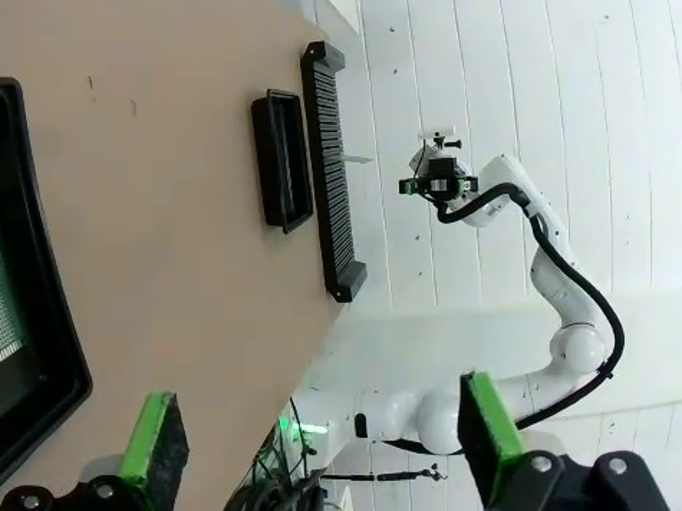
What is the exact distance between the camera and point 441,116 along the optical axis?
1.969 m

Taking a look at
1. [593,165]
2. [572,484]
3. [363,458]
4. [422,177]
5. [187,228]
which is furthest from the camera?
[363,458]

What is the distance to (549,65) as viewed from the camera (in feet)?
6.026

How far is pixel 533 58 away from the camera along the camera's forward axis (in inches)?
72.54

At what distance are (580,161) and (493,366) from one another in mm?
919

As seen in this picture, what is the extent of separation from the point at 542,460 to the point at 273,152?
22.54 inches

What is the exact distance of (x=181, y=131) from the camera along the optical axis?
18.11 inches

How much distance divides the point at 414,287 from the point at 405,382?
1.381 feet

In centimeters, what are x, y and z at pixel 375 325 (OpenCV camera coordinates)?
(14.7, 29.7, 219.8)

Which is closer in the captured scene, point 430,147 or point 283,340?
point 283,340

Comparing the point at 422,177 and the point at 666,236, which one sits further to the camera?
the point at 666,236

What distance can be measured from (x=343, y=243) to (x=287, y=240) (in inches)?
11.17

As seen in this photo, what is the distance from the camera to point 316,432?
107.3 cm

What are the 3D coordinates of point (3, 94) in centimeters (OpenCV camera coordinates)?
(-17.5, -8.2, 22.1)

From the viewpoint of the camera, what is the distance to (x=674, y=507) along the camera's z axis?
2.128 meters

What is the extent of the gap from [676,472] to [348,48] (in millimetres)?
2573

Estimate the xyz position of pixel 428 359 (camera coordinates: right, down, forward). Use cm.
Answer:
(37.3, 44.5, 216.7)

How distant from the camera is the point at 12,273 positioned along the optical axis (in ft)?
0.839

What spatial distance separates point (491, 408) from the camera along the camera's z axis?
0.391ft

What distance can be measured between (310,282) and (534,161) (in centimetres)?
140.5

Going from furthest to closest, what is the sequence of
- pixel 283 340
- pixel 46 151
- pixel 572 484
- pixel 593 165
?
1. pixel 593 165
2. pixel 283 340
3. pixel 46 151
4. pixel 572 484

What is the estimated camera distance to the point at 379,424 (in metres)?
1.067

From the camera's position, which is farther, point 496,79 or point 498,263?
point 498,263
